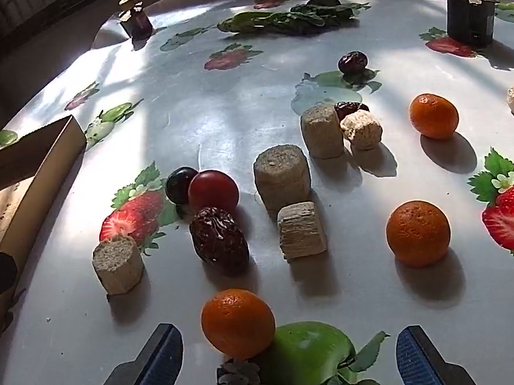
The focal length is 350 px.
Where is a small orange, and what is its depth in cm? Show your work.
Position in the image: (237, 322)
Edge pixels: (211, 296), (265, 349)
Apparent size = √((265 - 211)² + (349 - 296)²) = 76 px
Real size ≈ 3.3 cm
Distance = focal length × real size / apparent size = 350 × 3.3 / 76 = 15.2 cm
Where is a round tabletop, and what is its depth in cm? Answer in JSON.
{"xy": [494, 356], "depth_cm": 13.4}
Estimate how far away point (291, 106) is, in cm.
28.6
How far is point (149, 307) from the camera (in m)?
0.190
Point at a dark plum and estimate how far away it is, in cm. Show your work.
Position in the image: (180, 185)
Edge pixels: (173, 202), (185, 166)
Apparent size = √((185 - 173)² + (202 - 166)²) = 38 px
Real size ≈ 2.6 cm
Distance = focal length × real size / apparent size = 350 × 2.6 / 38 = 23.9 cm
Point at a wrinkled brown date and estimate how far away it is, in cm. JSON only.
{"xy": [218, 234], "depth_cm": 18.2}
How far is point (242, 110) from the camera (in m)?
0.298
